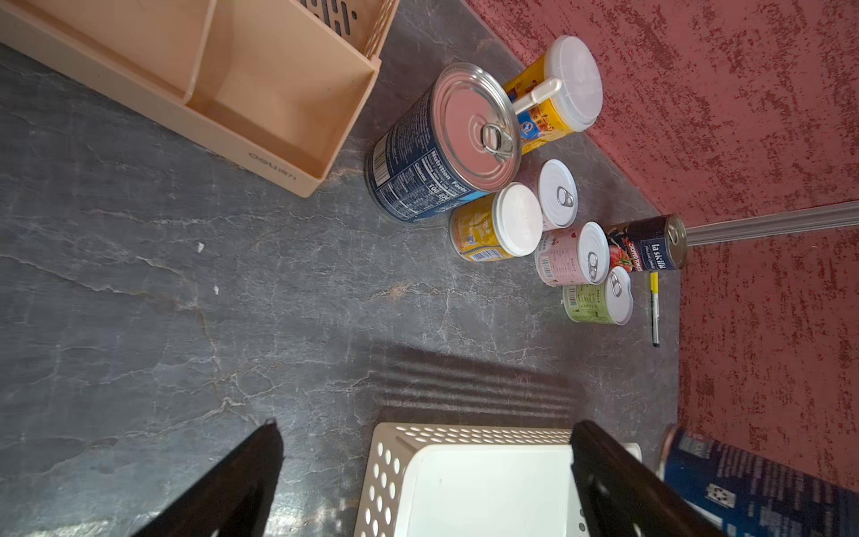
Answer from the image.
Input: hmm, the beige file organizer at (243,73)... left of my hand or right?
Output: left
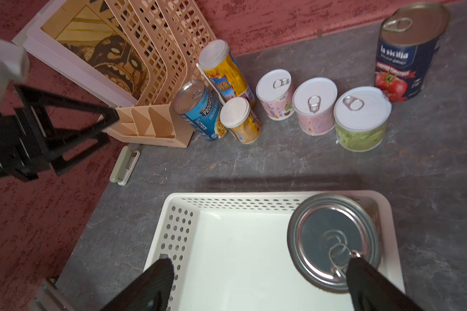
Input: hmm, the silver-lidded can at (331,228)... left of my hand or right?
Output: right
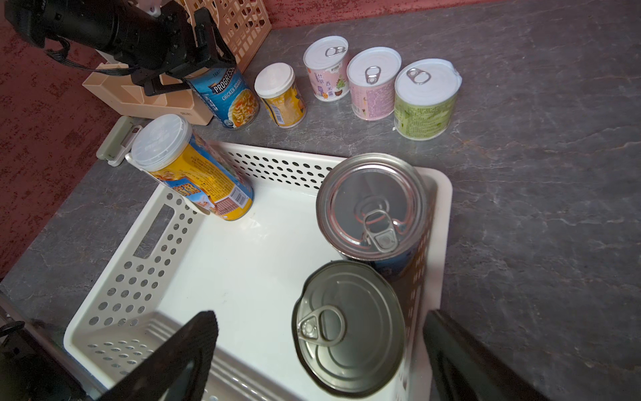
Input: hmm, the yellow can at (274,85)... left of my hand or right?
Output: left
